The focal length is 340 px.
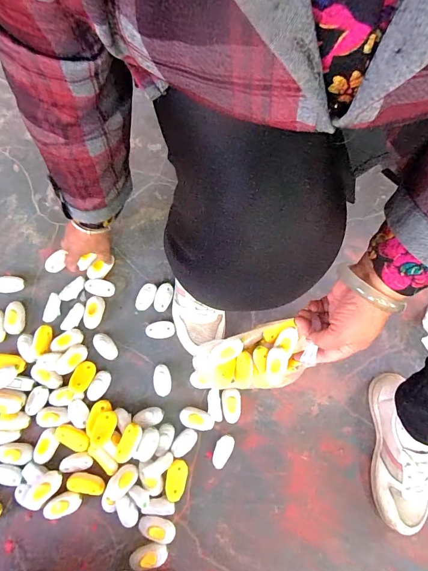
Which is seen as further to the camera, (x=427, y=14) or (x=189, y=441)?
(x=189, y=441)

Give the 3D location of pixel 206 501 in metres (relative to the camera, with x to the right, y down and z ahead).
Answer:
(-0.012, 0.371, 0.574)

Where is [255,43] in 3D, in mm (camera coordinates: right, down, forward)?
(21, -119, 171)

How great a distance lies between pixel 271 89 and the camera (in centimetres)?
19.0

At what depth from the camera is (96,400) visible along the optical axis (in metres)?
0.60

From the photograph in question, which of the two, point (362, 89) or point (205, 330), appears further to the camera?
point (205, 330)

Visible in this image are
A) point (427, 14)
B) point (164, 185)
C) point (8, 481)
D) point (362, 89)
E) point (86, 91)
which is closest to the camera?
point (427, 14)

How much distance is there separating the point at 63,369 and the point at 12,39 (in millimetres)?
495

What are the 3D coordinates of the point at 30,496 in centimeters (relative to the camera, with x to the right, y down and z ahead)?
(-29.9, 34.5, 55.3)

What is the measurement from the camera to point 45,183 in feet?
2.33

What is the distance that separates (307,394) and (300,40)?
0.57 m

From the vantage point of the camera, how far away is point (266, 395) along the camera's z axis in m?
0.61

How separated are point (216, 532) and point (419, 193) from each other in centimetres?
59.0

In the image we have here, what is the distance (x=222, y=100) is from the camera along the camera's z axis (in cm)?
21.0

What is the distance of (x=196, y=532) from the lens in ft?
1.85

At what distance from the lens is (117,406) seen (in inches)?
23.76

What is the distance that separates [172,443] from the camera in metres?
0.58

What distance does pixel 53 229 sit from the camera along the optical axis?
27.03 inches

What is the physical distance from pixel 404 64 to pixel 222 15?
8.5 centimetres

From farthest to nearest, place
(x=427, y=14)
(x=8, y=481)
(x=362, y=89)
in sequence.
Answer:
(x=8, y=481)
(x=362, y=89)
(x=427, y=14)

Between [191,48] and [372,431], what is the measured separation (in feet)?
2.07

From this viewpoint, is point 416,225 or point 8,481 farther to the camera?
point 8,481

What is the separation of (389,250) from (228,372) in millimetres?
343
